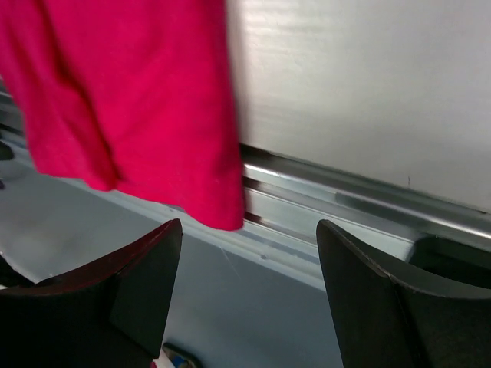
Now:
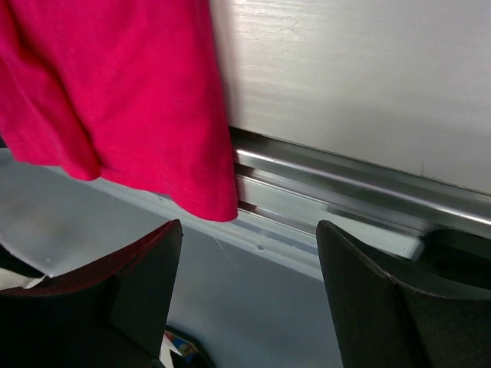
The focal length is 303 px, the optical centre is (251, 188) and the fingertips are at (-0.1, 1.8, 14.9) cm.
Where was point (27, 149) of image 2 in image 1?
[49, 162]
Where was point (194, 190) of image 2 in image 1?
[204, 200]
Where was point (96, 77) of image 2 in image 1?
[122, 98]
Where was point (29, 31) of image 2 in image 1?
[66, 58]
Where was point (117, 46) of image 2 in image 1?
[144, 72]
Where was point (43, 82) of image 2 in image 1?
[73, 102]
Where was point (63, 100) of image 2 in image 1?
[89, 118]
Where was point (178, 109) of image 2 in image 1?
[194, 126]
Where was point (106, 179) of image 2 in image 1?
[121, 191]
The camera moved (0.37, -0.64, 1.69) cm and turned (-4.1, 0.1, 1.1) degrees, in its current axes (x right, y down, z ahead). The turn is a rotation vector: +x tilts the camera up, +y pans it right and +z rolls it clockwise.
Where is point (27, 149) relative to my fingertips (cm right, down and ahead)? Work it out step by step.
Match in image 1: (49, 162)
Lens distortion: small
With the camera's turn undone = (49, 162) rotated by (4.1, -0.1, -1.1) degrees = (46, 144)
Shift in x = 46 − 27 = 19 px
Pixels from centre = 46 − 251 = -205 px
Depth = (focal length × move right − pixels from centre × move ahead) / shift = (303 × 0.37 − (-205) × 1.69) / 19 = (112.11 − (-346.45)) / 19 = 458.56 / 19 = 24.1 cm
Right of the camera ≈ -18.2 cm
Down from the camera ≈ -3.2 cm
From the fingertips = (right, down, depth) − fingertips = (-18.2, -3.2, 24.1) − (-0.1, 1.8, 14.9) = (-18.1, -5.0, 9.2) cm
Would the fingertips close on that exact spot? no
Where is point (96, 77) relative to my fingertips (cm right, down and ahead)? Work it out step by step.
Match in image 1: (122, 98)
Lens distortion: small
With the camera's turn undone = (122, 98) rotated by (4.1, -0.1, -1.1) degrees = (116, 76)
Shift in x = 116 − 96 = 20 px
Pixels from centre = 116 − 251 = -135 px
Depth = (focal length × move right − pixels from centre × move ahead) / shift = (303 × 0.37 − (-135) × 1.69) / 20 = (112.11 − (-228.15)) / 20 = 340.26 / 20 = 17.0 cm
Right of the camera ≈ -8.8 cm
Down from the camera ≈ -6.4 cm
From the fingertips = (right, down, depth) − fingertips = (-8.8, -6.4, 17.0) − (-0.1, 1.8, 14.9) = (-8.7, -8.2, 2.1) cm
Would the fingertips close on that exact spot? no
